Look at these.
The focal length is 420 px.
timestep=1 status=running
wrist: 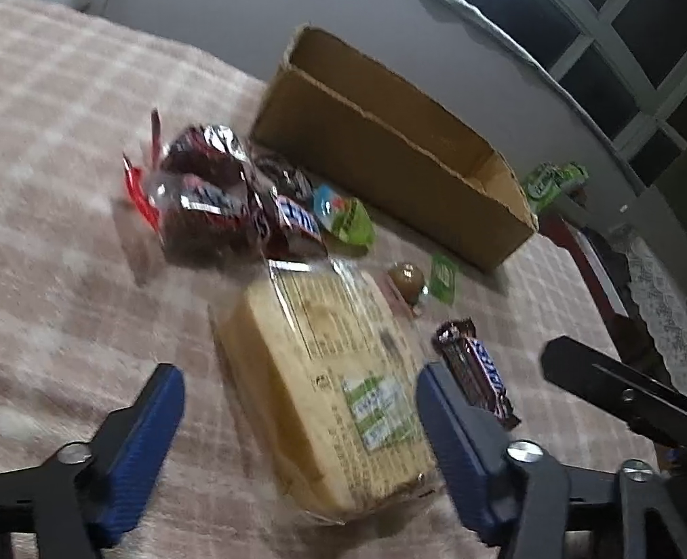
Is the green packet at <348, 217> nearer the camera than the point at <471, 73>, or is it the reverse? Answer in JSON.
{"estimate": "green packet at <348, 217>"}

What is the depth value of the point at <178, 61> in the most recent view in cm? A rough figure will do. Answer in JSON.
{"estimate_cm": 30}

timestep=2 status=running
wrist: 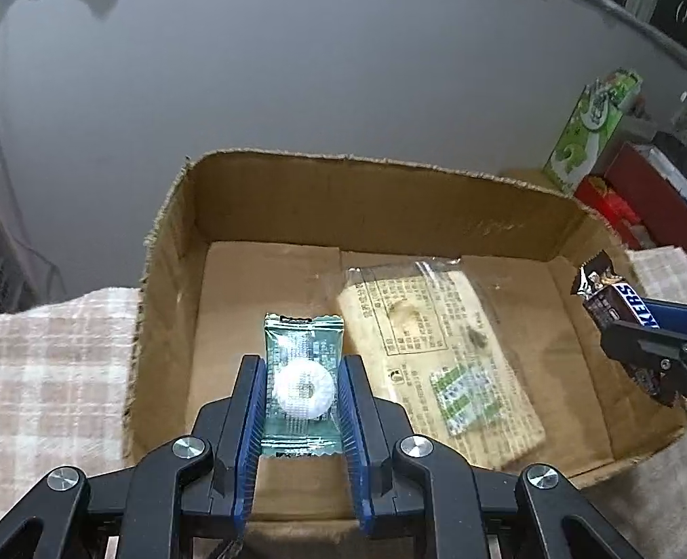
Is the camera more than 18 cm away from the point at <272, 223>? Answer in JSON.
{"estimate": true}

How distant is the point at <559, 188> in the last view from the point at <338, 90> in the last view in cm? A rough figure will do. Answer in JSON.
{"estimate_cm": 57}

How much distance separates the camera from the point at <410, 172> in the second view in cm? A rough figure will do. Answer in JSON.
{"estimate_cm": 22}

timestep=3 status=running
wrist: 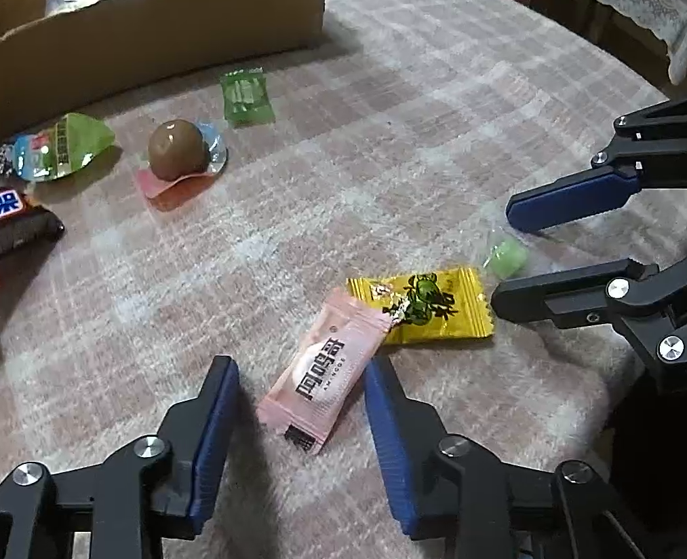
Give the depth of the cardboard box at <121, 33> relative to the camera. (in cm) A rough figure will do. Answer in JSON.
{"estimate_cm": 17}

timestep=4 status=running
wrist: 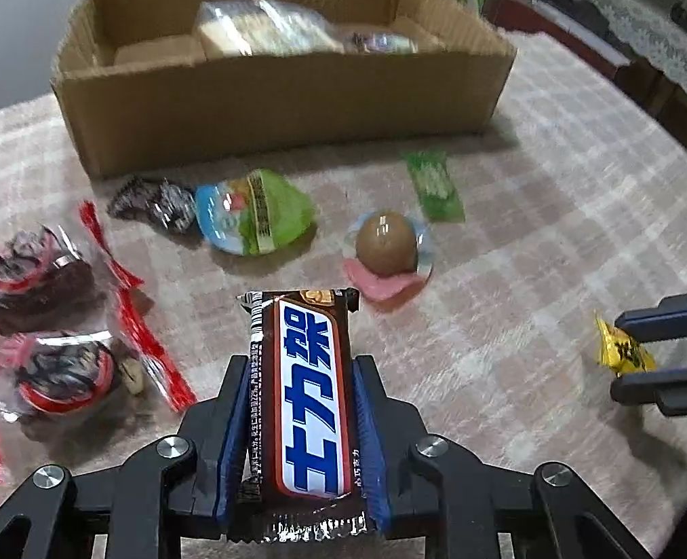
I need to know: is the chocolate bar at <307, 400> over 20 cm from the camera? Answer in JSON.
{"estimate": false}

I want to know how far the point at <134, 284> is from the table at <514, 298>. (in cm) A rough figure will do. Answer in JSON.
{"estimate_cm": 17}

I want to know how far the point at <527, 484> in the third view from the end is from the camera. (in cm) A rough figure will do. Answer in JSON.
{"estimate_cm": 7}

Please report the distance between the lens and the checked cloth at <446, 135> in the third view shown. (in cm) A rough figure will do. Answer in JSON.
{"estimate_cm": 20}

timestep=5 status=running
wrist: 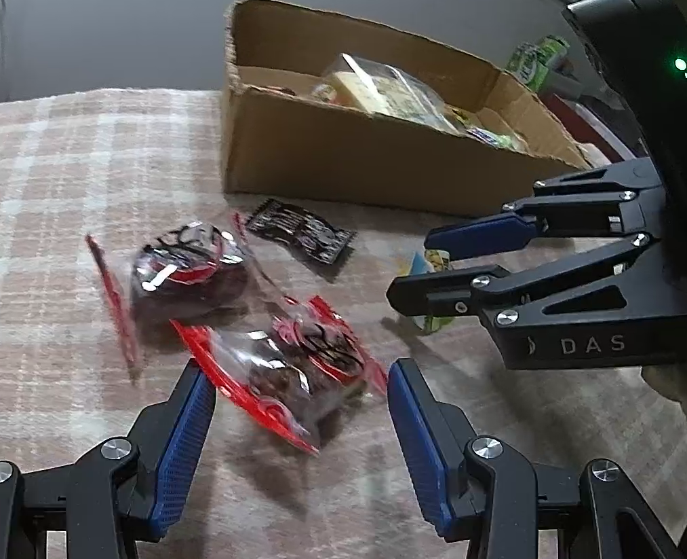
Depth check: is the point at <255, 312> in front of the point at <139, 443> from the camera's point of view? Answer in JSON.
{"estimate": false}

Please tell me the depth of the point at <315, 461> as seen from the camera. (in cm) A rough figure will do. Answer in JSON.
{"estimate_cm": 14}

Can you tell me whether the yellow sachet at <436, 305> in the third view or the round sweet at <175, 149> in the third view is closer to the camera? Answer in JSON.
{"estimate": "yellow sachet"}

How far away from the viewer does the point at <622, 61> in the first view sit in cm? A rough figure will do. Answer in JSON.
{"estimate_cm": 149}

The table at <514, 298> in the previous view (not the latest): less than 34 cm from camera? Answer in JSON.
{"estimate": true}

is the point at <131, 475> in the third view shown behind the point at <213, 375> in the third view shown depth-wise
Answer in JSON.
{"estimate": false}

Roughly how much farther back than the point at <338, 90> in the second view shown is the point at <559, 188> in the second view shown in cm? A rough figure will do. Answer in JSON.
{"estimate_cm": 26}

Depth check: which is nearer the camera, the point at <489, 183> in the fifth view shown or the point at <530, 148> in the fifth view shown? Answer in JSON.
{"estimate": "point at <489, 183> in the fifth view shown"}

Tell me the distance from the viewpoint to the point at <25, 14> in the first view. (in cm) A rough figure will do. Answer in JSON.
{"estimate_cm": 23}

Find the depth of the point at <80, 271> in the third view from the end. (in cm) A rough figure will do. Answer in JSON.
{"estimate_cm": 14}

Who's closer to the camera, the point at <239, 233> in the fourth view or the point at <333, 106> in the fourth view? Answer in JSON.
{"estimate": "point at <239, 233> in the fourth view"}

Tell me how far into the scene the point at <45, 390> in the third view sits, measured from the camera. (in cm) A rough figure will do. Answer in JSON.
{"estimate_cm": 11}

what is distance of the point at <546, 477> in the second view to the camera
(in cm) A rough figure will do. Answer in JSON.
{"estimate_cm": 7}

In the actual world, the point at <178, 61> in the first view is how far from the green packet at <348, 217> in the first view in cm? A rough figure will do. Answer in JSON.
{"estimate_cm": 21}

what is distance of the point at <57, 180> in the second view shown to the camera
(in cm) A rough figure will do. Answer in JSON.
{"estimate_cm": 53}

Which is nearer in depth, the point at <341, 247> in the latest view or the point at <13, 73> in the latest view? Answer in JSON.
{"estimate": "point at <341, 247> in the latest view"}

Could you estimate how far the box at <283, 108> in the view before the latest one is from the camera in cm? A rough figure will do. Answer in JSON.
{"estimate_cm": 19}

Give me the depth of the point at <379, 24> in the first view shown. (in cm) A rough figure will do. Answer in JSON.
{"estimate_cm": 69}

